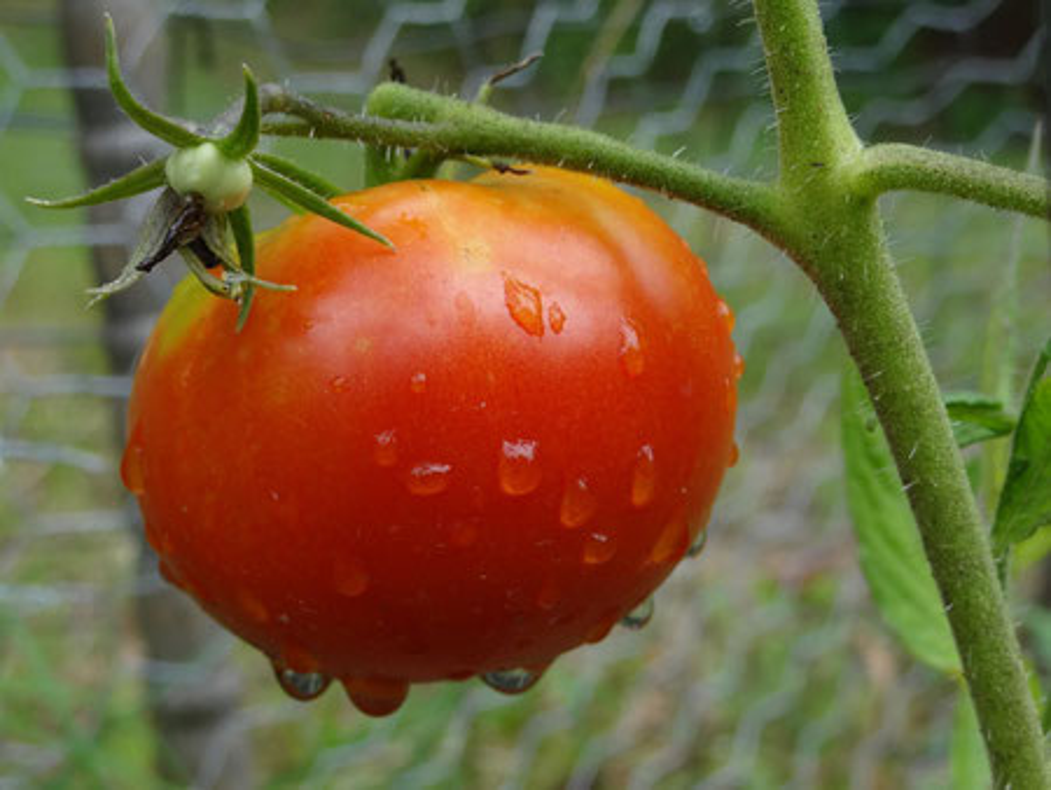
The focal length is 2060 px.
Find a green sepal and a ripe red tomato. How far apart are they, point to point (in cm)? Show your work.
Green sepal: pixel (309, 199), depth: about 22.2 cm
Ripe red tomato: pixel (437, 431), depth: about 23.0 cm
Difference in the image plane: about 2.8 cm
Depth difference = 23.0 - 22.2 = 0.8 cm
Distance = sqrt(difference in the image plane^2 + depth difference^2) = sqrt(2.8^2 + 0.8^2) = 2.9 cm
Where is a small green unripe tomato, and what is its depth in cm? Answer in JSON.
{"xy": [211, 176], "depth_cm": 21.4}
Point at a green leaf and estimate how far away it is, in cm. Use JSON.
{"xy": [891, 538], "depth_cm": 31.3}
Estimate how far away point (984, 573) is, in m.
0.24
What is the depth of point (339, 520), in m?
0.23
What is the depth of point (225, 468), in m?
0.24
